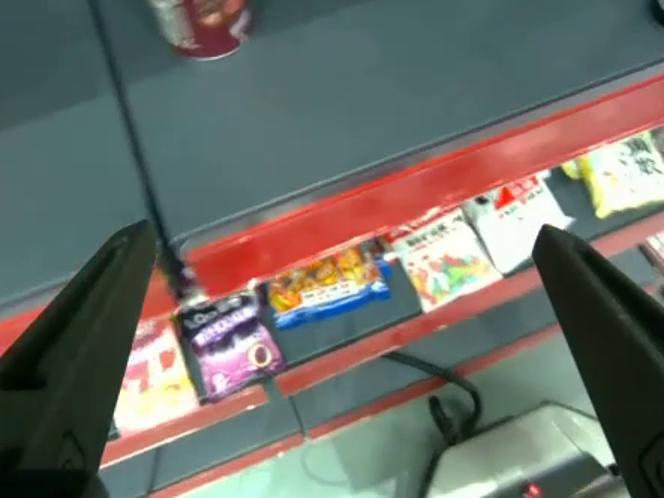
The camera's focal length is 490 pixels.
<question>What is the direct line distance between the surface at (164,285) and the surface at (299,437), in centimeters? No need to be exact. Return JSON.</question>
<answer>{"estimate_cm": 81}</answer>
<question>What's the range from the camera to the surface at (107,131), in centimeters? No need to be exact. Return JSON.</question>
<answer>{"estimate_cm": 33}</answer>
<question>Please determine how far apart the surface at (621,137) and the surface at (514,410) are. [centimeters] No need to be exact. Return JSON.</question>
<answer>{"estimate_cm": 89}</answer>
